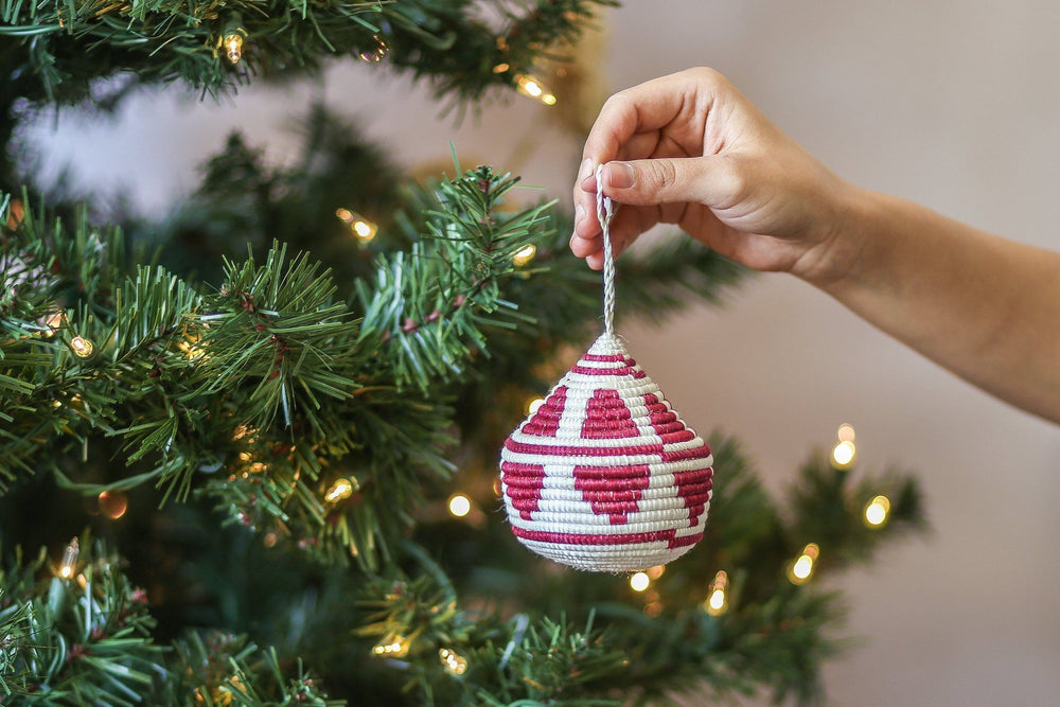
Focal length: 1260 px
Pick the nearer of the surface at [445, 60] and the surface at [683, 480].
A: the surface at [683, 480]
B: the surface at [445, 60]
A
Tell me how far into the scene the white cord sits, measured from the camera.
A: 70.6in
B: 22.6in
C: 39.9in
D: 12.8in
B
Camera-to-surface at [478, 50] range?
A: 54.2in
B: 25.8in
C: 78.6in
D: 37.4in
B
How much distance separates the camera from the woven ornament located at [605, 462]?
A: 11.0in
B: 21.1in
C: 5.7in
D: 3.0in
B
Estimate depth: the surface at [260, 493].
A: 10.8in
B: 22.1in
B
